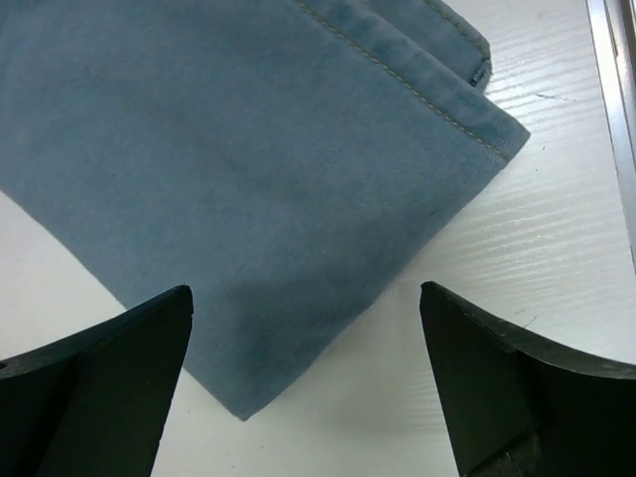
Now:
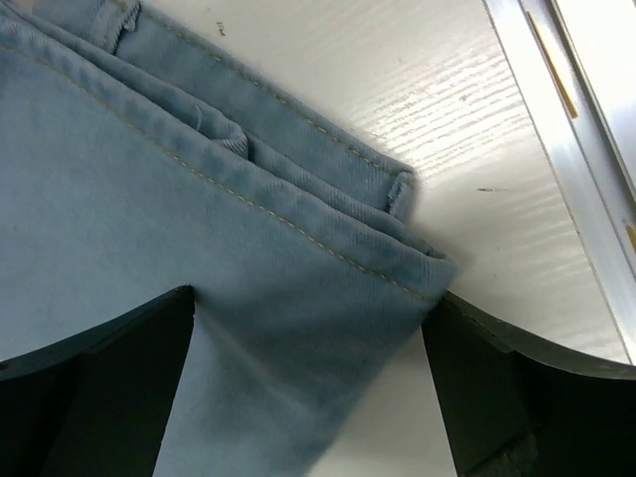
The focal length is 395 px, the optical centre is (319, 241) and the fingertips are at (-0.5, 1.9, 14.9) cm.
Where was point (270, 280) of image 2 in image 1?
[367, 129]
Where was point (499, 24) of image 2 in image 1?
out of view
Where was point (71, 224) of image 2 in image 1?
[154, 66]
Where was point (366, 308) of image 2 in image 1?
[450, 158]
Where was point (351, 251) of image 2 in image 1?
[450, 107]
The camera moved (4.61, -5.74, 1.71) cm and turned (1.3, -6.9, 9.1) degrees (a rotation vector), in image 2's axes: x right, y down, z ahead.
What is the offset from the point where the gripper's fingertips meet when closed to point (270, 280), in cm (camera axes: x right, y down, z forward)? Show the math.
Same point in image 1: (367, 129)
Lens distortion: small
Without the rotation = (367, 129) rotated by (-1.3, 6.9, -9.1) degrees = (397, 126)
Disparity in y = 126 − 280 = -154 px
Pixels from centre = 126 − 241 = -115 px
Depth = (focal length × move down − pixels from centre × move ahead) / disparity = (395 × (-5.74) − (-115) × 1.71) / (-154) = (-2267.3 − (-196.65)) / (-154) = -2070.65 / (-154) = 13.4 cm
Right of the camera = (x − centre x) × depth / focal length = (270 − 319) × 13.4 / 395 = -1.7 cm
Down from the camera = (y − centre y) × depth / focal length = (280 − 241) × 13.4 / 395 = 1.3 cm
From the fingertips = (right, down, depth) − fingertips = (-1.7, 1.3, 13.4) − (-0.5, 1.9, 14.9) = (-1.2, -0.6, -1.5) cm
Would closing now pinch that exact spot? maybe
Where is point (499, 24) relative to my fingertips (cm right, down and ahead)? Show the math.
Same point in image 1: out of view, so can't triangulate
Depth ≈ 13.3 cm
Right of the camera = (x − centre x) × depth / focal length = (499 − 319) × 13.3 / 395 = 6.1 cm
Down from the camera = (y − centre y) × depth / focal length = (24 − 241) × 13.3 / 395 = -7.3 cm
From the fingertips = (right, down, depth) − fingertips = (6.1, -7.3, 13.3) − (-0.5, 1.9, 14.9) = (6.6, -9.2, -1.6) cm
Would closing now pinch that exact spot? no
